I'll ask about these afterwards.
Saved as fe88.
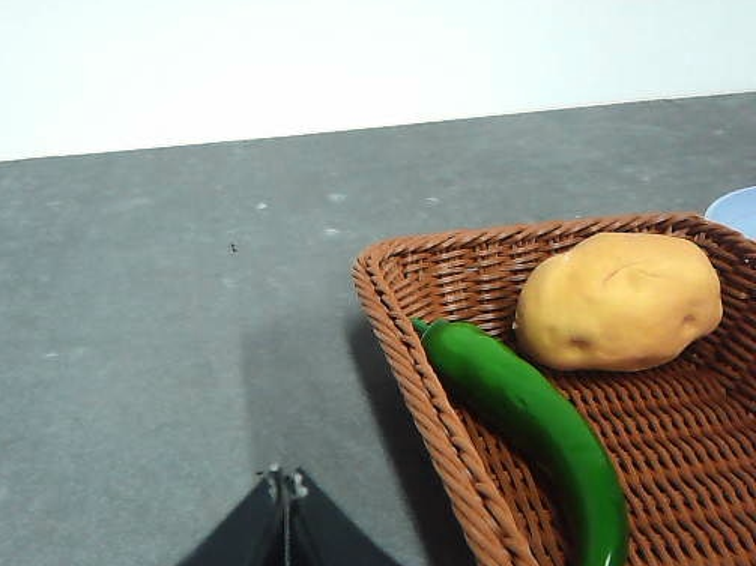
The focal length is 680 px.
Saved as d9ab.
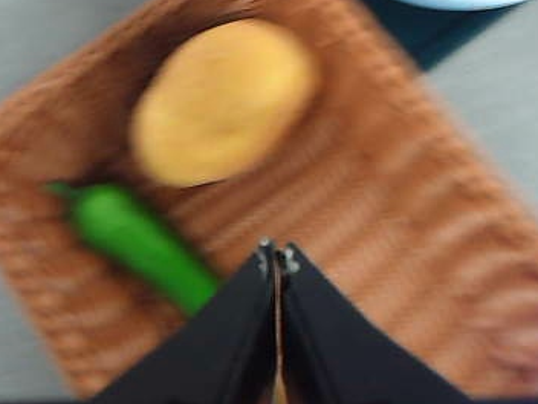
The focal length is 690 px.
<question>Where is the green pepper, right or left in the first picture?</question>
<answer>Right.</answer>
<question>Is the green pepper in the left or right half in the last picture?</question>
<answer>Left.</answer>
